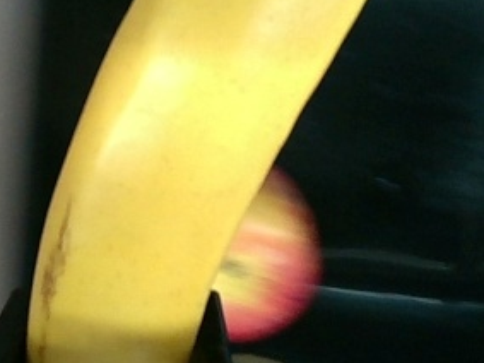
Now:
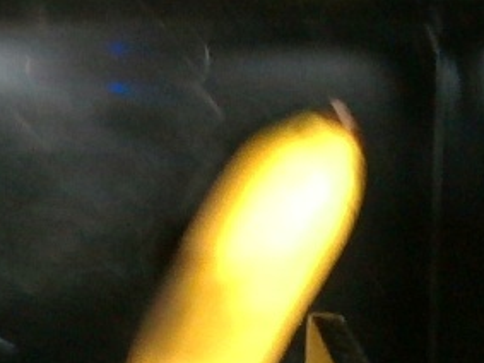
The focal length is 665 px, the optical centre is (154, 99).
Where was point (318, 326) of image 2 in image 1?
on the gripper
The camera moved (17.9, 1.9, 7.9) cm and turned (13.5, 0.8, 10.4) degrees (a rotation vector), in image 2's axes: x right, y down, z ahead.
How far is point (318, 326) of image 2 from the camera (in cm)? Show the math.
In image 1: it moves with the camera, so can't triangulate
Estimated depth ≈ 14.3 cm
